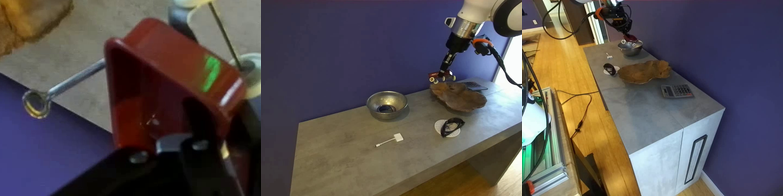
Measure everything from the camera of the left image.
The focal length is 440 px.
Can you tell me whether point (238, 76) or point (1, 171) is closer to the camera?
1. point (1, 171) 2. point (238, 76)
2. point (238, 76)
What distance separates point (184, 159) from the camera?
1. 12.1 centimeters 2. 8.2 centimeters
1. 12.1 centimeters
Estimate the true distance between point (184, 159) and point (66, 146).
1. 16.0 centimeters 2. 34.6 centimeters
2. 34.6 centimeters
